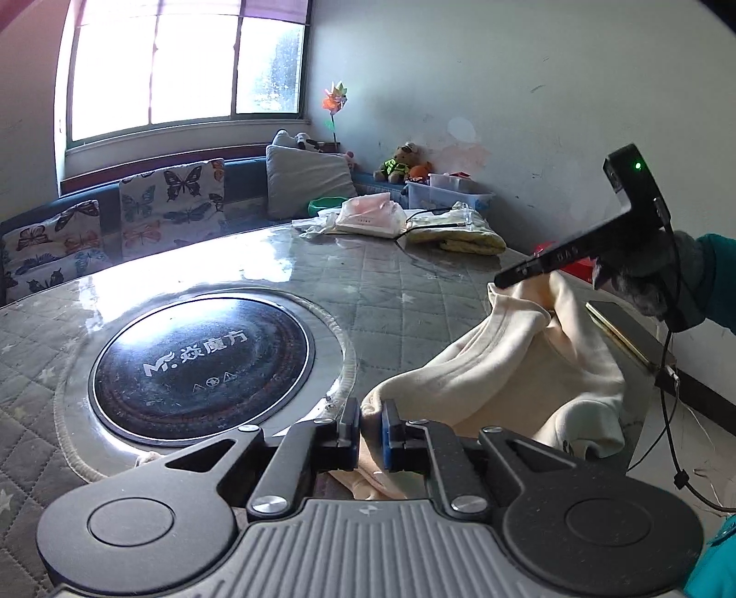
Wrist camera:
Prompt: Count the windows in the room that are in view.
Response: There is one window in view, divided into panes.

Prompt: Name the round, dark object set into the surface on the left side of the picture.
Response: A round black cooktop

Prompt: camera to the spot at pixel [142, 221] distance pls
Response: roughly 138.4 centimeters

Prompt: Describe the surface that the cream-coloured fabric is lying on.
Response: It is lying on a table with a grey, quilted-looking cover patterned with stars.

